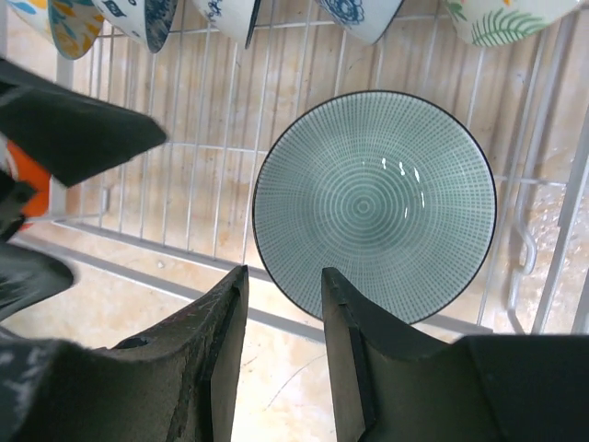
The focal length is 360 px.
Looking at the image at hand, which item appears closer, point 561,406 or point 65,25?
point 561,406

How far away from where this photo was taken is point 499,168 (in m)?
0.231

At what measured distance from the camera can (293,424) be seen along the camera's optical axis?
1.030ft

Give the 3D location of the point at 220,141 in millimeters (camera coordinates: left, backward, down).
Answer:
(66, -321, -74)

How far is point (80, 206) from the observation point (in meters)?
0.409

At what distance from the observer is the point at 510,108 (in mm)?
225

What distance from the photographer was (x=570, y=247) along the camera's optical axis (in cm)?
21.9

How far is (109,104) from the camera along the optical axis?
0.157m

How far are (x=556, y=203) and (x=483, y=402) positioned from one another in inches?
9.27

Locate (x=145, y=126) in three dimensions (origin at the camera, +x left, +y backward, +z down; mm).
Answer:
(66, -159, -43)

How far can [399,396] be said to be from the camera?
53 mm

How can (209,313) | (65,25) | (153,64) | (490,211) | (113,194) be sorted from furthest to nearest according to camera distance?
1. (113,194)
2. (153,64)
3. (65,25)
4. (490,211)
5. (209,313)

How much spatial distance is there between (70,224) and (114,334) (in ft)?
0.446

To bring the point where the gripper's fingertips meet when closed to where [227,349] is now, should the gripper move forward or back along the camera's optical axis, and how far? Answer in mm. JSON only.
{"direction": "back", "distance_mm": 48}

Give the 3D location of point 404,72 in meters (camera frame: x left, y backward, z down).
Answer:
(-0.077, -0.250, -0.106)

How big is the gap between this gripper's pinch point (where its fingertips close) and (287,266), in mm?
27

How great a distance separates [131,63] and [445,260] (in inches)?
13.73

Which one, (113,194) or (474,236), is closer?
(474,236)

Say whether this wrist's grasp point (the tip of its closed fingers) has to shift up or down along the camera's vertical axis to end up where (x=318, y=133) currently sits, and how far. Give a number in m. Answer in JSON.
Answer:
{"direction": "up", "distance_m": 0.063}

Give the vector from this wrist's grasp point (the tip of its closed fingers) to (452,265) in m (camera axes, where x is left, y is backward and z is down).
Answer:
(-0.080, -0.026, 0.000)

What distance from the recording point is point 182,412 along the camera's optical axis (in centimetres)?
6.0

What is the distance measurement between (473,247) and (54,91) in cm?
20.0

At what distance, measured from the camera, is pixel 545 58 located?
21.5 centimetres

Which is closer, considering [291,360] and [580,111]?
[580,111]

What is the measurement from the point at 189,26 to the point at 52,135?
0.209m

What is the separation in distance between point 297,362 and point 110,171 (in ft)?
0.905

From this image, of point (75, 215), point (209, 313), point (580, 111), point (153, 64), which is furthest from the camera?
point (75, 215)
